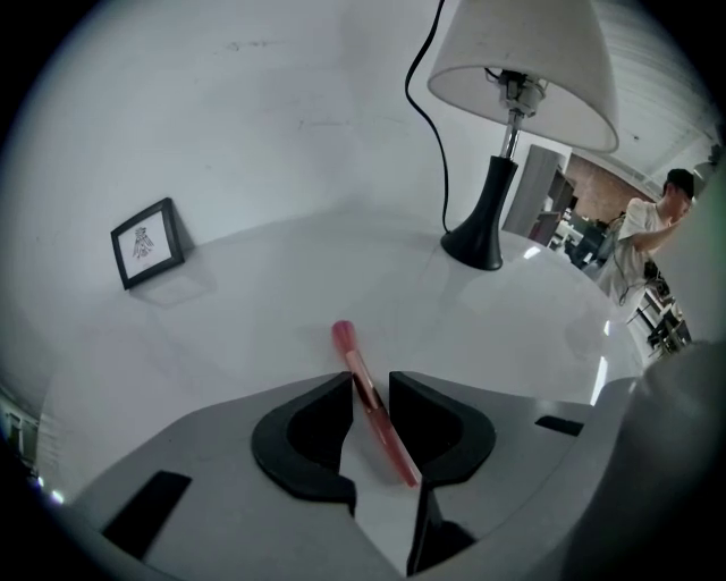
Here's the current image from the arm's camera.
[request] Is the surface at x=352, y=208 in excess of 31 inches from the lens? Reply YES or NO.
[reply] NO
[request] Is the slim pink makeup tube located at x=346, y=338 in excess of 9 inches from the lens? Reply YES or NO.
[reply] NO
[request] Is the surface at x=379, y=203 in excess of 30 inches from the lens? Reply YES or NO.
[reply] NO
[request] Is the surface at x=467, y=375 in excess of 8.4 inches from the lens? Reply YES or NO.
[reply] NO
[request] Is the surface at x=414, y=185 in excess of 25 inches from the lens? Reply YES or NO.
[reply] NO
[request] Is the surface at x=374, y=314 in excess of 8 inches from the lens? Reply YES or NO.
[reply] NO
